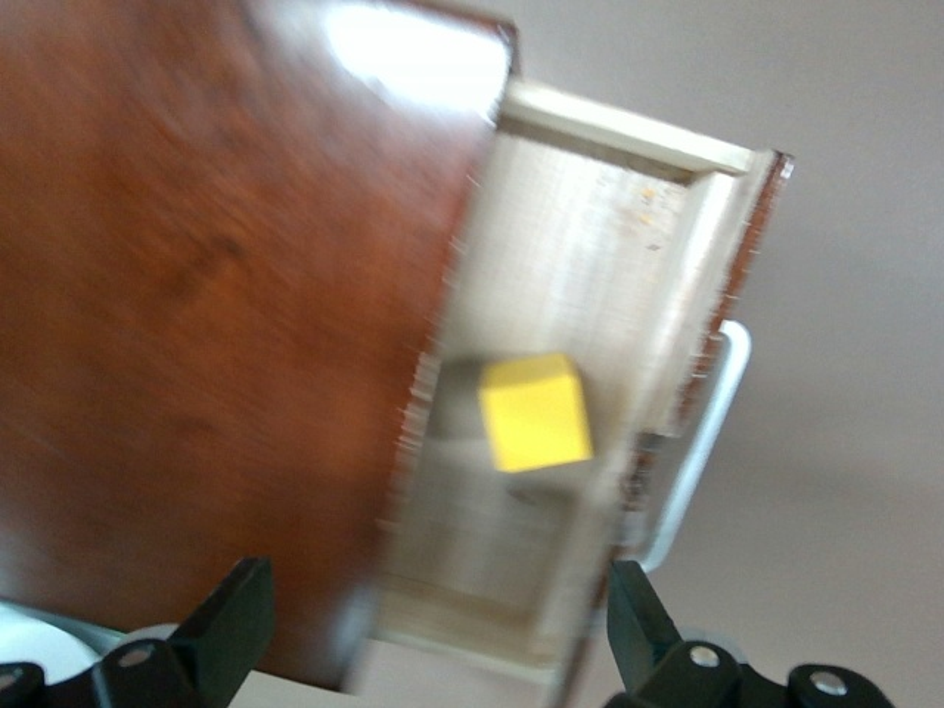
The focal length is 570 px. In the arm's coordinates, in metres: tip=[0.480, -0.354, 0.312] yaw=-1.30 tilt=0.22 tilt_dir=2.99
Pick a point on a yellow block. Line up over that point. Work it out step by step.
Yellow block: at (528, 397)
Spot straight below the gripper: (482, 396)
Error right in the image ≈ 0.024 m
Error up in the image ≈ 0.001 m
Image right, in the arm's axes = (cos(yaw), sin(yaw)) = (cos(-1.30), sin(-1.30)) = (0.267, -0.964)
Image up, in the arm's axes = (-sin(yaw), cos(yaw)) = (0.964, 0.267)
Move = error right * image right + error up * image up = 0.024 * (0.267, -0.964) + 0.001 * (0.964, 0.267) = (0.007, -0.023) m
New position = tip + move = (0.480, -0.354) + (0.007, -0.023) = (0.487, -0.377) m
Length of the move = sqrt(0.007^2 + (-0.023)^2) = 0.024 m
Lined up before the move (within 0.02 m)? 0.024 >= 0.02, so no
